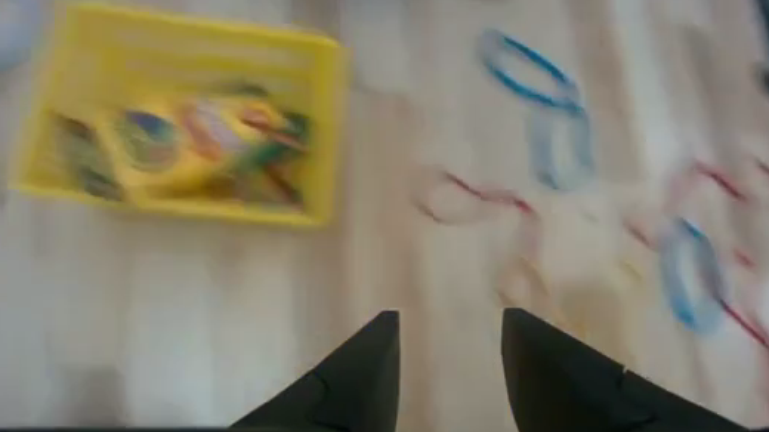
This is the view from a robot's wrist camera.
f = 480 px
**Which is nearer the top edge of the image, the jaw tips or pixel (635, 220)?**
pixel (635, 220)

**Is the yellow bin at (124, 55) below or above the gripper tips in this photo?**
above

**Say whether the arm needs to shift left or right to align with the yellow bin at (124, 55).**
left

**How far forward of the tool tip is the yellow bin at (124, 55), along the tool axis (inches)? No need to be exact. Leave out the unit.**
8

